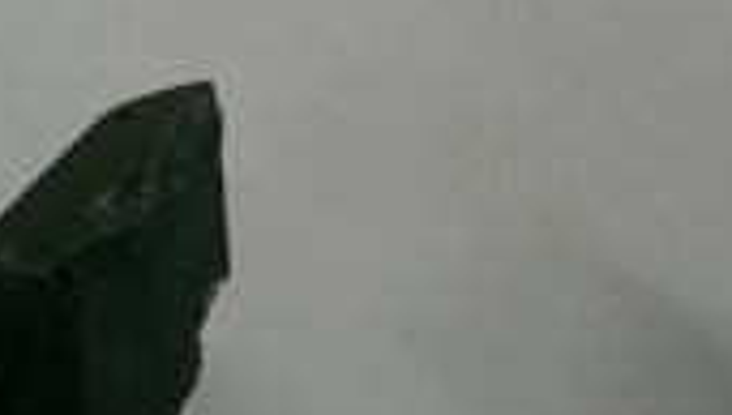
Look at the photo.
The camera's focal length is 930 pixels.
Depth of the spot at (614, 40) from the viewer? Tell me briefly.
That's 0.154 m.

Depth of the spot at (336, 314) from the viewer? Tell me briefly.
That's 0.138 m.

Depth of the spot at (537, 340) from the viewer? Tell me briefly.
That's 0.131 m.

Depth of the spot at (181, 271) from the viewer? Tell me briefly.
That's 0.088 m.

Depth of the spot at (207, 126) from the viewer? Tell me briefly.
That's 0.094 m.

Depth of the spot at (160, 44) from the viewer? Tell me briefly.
That's 0.171 m.

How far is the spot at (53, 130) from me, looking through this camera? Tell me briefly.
About 0.165 m from the camera.

